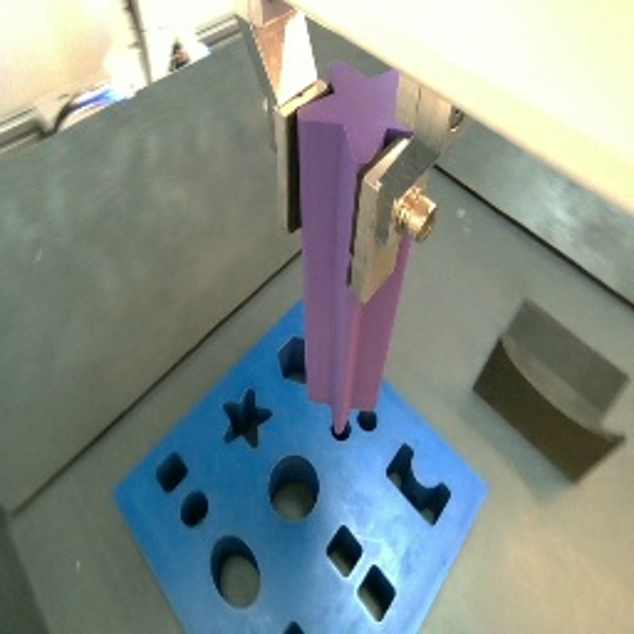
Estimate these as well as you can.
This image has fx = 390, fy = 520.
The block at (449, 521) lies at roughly 322 mm from the camera.
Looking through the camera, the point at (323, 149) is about 136 mm away.
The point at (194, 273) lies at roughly 446 mm from the camera.
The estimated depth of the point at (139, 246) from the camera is 412 mm.
